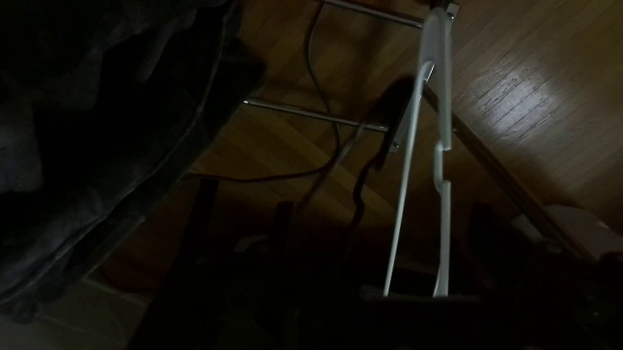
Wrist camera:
What is the distance between the surface at (351, 34) and the surface at (301, 221), measured point to point? (Unit: m)
Answer: 0.590 metres
What is the distance between the surface at (264, 219) and the surface at (362, 84), measured point to point? (Unit: m)
Answer: 0.524 metres
What is the distance between the surface at (336, 116) and the surface at (324, 229), measured point to point? (Unit: m)
Answer: 0.404 metres
How far does the camera sit from the surface at (264, 219)? (Unit: m)
Answer: 1.150 metres
What's the depth to the surface at (362, 84)? (Unit: m)
Answer: 0.946 metres
Which sits further from the lens, the surface at (351, 34) or the surface at (342, 152)?
Answer: the surface at (342, 152)
